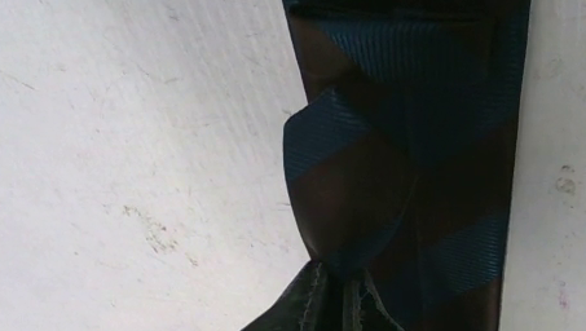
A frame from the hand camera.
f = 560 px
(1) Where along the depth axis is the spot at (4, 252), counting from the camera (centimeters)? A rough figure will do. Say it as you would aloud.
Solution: Thirty-one centimetres.
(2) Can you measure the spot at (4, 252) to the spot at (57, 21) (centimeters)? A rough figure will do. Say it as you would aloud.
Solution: Eighteen centimetres.
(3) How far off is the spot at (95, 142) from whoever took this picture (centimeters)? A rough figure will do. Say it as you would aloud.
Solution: Twenty-two centimetres.
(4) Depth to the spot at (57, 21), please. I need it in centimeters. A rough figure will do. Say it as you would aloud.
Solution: Nineteen centimetres.
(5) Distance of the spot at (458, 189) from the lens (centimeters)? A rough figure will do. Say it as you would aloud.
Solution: Fourteen centimetres.
